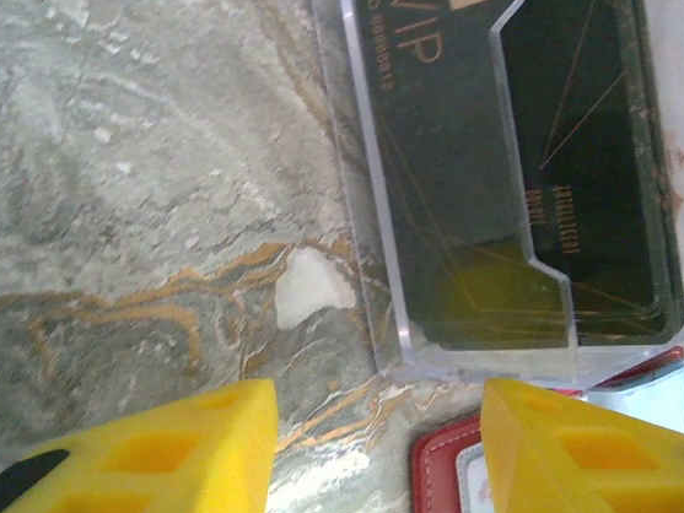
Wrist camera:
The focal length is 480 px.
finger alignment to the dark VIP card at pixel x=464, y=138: right 18 mm; up 44 mm
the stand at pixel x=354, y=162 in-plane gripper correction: left 6 mm; up 33 mm
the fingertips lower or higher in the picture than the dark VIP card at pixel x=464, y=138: lower
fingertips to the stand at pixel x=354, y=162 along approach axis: 49 mm
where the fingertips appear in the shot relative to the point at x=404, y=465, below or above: above
